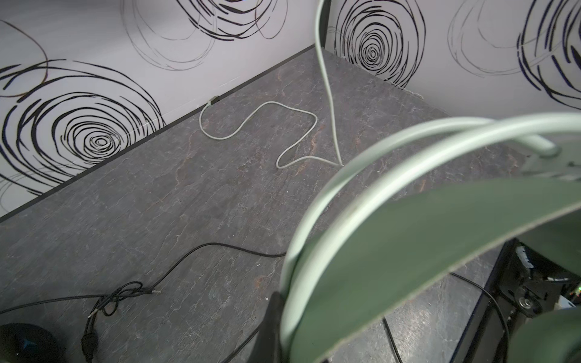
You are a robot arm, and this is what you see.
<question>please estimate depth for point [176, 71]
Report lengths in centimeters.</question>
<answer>51.5 centimeters.</answer>
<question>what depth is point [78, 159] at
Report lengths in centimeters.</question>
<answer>47.3 centimeters.</answer>
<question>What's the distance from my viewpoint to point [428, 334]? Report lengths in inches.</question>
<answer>12.2 inches.</answer>
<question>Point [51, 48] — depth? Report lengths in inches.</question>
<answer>14.1 inches.</answer>
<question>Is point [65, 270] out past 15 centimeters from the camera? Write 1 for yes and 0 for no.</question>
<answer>1</answer>
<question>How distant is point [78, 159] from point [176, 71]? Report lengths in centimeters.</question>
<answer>30.0 centimeters.</answer>
